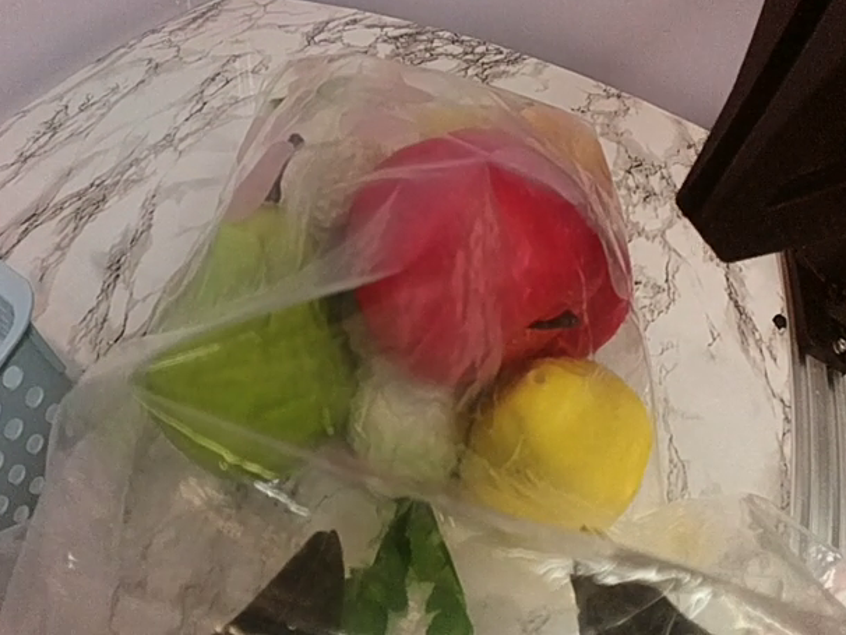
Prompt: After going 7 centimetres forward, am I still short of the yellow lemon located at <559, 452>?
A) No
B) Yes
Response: A

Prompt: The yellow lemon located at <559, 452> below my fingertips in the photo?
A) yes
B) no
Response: B

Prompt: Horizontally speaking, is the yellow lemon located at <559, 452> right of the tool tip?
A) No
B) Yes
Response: B

